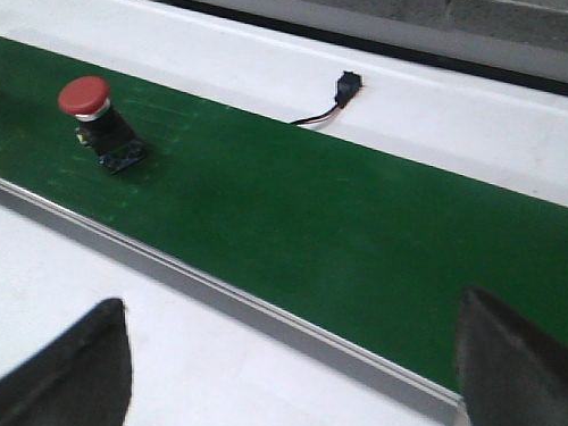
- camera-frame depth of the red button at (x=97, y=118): 16.6 inches
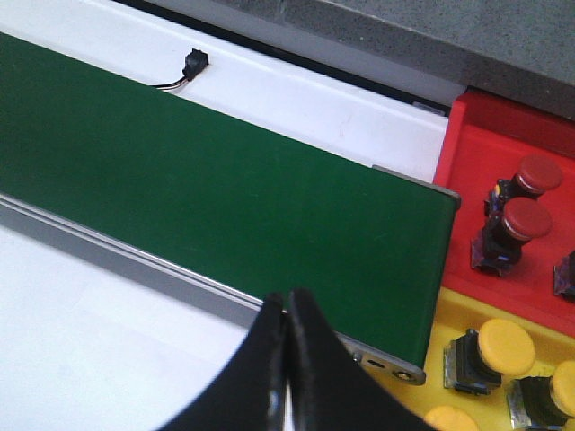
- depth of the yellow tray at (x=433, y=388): 13.9 inches
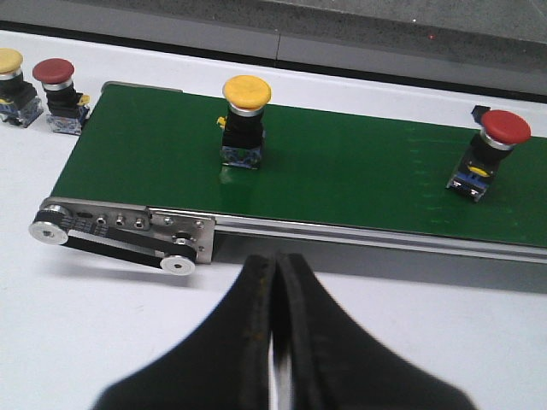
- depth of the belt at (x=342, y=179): 14.8 inches
